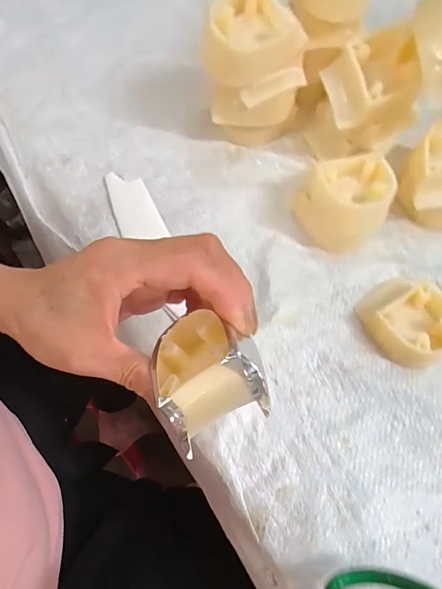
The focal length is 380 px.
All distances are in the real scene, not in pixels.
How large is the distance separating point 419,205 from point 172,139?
0.189m

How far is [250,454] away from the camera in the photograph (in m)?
0.248

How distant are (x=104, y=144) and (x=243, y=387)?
0.252 m

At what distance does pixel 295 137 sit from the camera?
0.364m

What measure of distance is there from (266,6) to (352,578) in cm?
35.4

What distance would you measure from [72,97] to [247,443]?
0.312 m

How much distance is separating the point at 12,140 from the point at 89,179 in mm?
72

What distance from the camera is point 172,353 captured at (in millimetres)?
190

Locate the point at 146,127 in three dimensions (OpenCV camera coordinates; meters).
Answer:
(-0.065, -0.123, 0.344)

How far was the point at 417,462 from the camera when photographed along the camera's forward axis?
10.23 inches

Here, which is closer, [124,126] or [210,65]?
[210,65]

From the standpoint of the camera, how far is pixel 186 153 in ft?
1.115

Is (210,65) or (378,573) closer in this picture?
(378,573)

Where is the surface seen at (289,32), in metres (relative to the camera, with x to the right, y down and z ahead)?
(0.036, -0.147, 0.290)

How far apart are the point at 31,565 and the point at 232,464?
0.156 metres

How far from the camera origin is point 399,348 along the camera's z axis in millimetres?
278

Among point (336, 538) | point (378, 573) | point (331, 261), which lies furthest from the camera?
point (331, 261)

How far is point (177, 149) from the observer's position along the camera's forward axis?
33.9 centimetres

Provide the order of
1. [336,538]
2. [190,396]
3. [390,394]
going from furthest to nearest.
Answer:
[390,394], [336,538], [190,396]

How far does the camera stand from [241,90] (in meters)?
0.305

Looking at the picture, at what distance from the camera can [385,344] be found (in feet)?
0.925

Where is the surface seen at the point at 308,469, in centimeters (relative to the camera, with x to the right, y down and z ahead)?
(5.8, 12.2, 24.9)

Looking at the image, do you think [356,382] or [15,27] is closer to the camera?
[356,382]
